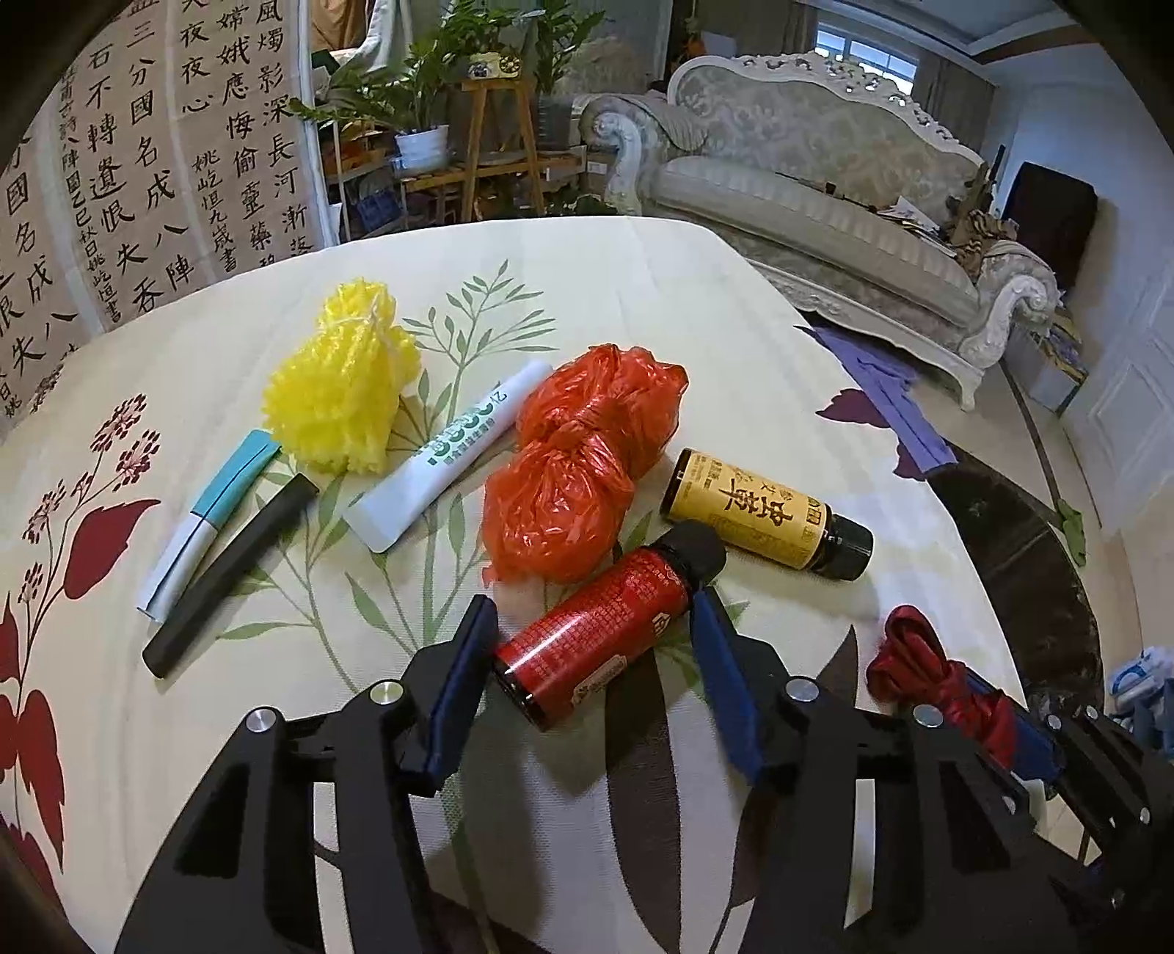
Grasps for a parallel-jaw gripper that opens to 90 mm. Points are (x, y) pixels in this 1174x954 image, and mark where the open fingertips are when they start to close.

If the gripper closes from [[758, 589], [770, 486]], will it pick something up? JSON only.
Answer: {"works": true}

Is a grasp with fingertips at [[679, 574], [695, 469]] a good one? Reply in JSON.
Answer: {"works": false, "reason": "blocked"}

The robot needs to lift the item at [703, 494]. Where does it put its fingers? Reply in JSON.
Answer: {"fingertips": [[752, 624], [785, 472]]}

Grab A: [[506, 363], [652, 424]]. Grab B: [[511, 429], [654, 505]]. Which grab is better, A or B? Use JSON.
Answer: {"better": "B", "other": "finger_hits_object"}

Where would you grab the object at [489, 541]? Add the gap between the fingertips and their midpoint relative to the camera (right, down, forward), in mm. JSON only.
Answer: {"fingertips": [[503, 427], [667, 533]], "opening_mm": 67, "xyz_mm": [-5, -6, 142]}

